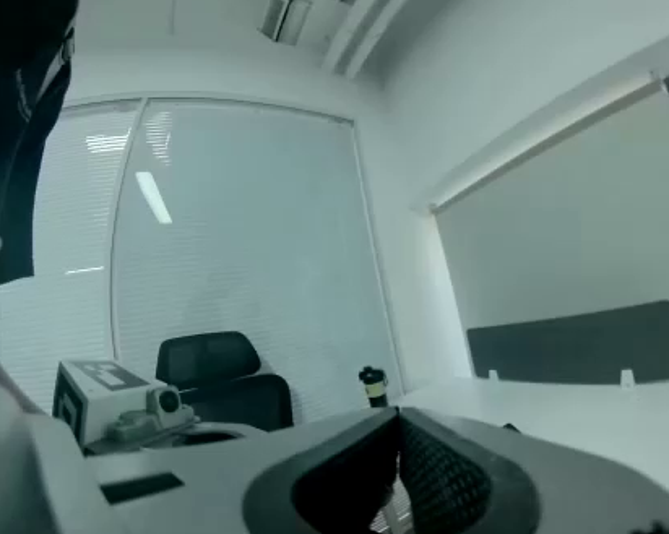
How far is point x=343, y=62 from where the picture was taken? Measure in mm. Approx. 1525 millimetres
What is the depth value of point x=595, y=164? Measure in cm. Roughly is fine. Approx. 52 centimetres
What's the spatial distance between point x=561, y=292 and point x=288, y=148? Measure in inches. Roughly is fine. Approx. 57 inches
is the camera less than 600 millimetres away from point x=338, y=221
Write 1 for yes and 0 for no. 0
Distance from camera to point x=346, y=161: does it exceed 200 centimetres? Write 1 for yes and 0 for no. 0
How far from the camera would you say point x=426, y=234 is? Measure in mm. Approx. 1348 millimetres
